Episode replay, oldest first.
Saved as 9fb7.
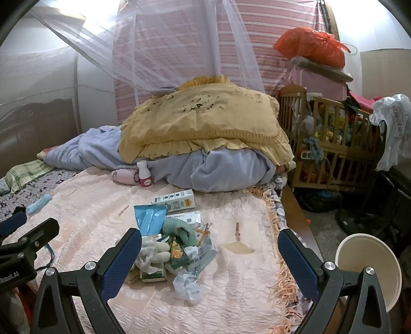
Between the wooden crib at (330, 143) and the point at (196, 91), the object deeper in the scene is the wooden crib at (330, 143).
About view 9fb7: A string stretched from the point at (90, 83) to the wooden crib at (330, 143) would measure 247 cm.
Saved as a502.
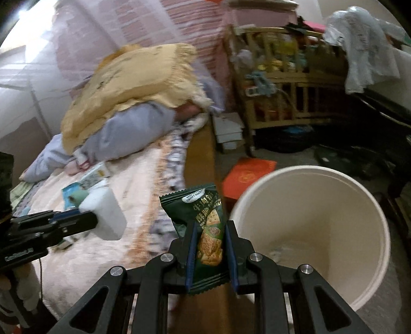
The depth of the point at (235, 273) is 7 cm.
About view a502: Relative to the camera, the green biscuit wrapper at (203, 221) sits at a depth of 11 cm.
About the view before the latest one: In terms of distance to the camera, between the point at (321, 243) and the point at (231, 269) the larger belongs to the point at (321, 243).
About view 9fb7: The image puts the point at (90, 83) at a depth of 151 cm.
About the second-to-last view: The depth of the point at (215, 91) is 61 cm.
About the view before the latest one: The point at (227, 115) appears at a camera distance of 53 cm.
